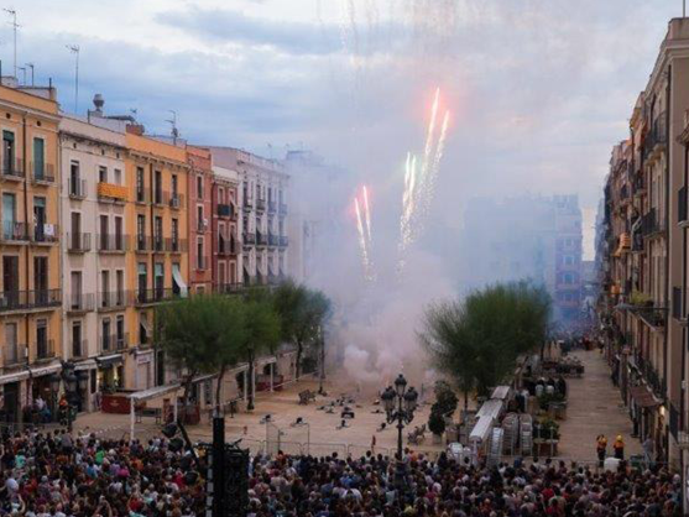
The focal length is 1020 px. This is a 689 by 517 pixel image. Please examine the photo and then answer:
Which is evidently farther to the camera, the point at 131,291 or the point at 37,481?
the point at 131,291

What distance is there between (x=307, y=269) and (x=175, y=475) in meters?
55.4

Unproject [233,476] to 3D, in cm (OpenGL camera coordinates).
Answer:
(-135, -264, -1221)

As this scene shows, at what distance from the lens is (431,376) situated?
188 feet

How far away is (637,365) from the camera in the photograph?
4188 centimetres

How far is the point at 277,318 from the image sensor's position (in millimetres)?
53488

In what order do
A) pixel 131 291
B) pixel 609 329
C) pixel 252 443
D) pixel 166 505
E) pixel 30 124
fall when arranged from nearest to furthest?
pixel 166 505, pixel 252 443, pixel 30 124, pixel 131 291, pixel 609 329

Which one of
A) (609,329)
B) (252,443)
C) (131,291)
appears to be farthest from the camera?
(609,329)

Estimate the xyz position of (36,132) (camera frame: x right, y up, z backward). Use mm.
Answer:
(-12956, 5267, -43041)

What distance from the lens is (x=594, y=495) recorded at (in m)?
22.1

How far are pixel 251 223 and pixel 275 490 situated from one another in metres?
46.4

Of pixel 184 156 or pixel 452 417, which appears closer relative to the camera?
pixel 452 417

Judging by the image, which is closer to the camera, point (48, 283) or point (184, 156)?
point (48, 283)

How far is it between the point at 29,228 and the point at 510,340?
21221 millimetres

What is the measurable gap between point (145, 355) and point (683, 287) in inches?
1172

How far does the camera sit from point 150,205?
52748 mm

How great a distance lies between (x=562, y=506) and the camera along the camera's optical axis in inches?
813

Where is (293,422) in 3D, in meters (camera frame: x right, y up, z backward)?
(-2.16, -6.99, -43.07)

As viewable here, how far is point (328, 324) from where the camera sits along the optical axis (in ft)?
210

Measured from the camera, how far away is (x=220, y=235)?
62.1 metres

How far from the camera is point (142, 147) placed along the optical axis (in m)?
52.0

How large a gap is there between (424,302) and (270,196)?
1520 centimetres

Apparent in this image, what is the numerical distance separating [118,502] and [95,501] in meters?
0.83
